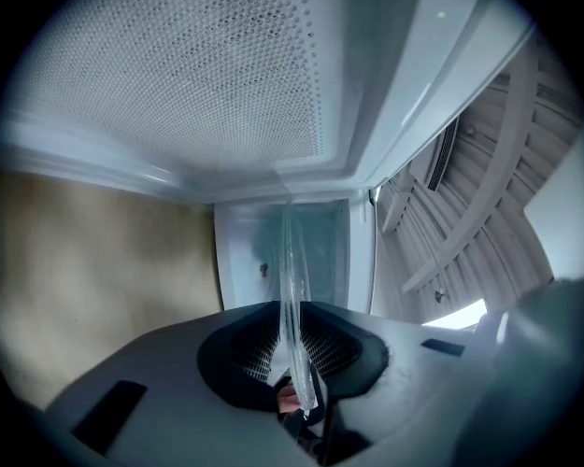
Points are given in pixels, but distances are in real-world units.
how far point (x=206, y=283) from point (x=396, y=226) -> Around 414.4 cm
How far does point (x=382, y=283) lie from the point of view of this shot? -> Around 265.0 cm
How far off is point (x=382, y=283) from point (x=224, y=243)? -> Around 336.3 cm
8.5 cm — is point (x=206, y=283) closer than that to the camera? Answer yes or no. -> No
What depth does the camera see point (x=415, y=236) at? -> Around 242.3 cm
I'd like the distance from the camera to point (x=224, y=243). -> Around 21.5 cm
